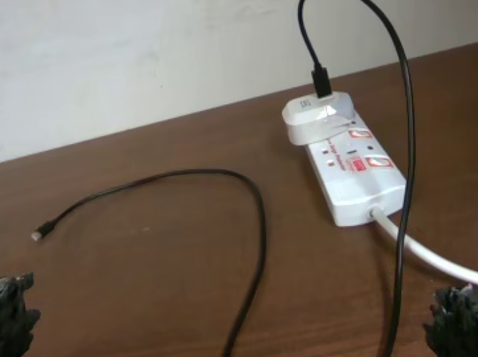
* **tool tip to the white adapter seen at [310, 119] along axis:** 32.0 cm
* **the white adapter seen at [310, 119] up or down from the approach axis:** down
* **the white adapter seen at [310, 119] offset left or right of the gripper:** 7.3 cm right
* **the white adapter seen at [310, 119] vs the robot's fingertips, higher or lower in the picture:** higher
